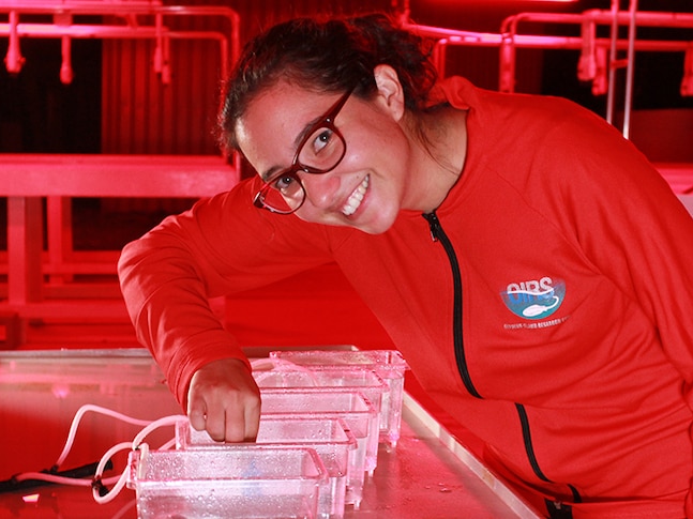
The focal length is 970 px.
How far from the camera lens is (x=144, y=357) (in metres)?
1.58

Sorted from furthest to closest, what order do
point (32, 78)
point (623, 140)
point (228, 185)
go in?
1. point (32, 78)
2. point (228, 185)
3. point (623, 140)

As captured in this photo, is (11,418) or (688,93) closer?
(11,418)

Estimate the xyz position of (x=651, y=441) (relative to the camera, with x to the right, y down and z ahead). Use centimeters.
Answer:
(37, 22, 117)

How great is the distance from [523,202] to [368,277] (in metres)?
0.28

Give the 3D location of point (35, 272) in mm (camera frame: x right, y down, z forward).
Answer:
(-1316, 54, 4099)

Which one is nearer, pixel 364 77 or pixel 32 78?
pixel 364 77

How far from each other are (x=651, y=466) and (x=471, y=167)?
43 cm

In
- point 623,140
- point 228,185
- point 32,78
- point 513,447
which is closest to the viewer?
point 623,140

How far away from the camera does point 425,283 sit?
121 cm

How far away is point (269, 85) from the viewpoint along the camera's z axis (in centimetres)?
101

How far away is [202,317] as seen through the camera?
1.17 metres

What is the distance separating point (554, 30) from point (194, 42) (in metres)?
3.98

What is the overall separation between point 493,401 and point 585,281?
0.22 metres

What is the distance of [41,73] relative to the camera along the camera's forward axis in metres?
10.8

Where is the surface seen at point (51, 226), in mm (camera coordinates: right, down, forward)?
(-1581, -178, 5190)

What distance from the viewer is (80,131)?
1100cm

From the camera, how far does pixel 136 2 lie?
12.0 feet

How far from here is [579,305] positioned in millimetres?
1115

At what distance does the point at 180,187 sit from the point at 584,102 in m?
7.62

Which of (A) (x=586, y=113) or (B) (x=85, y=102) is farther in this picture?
(B) (x=85, y=102)

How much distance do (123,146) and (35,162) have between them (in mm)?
5115

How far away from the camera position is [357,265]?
1302 millimetres
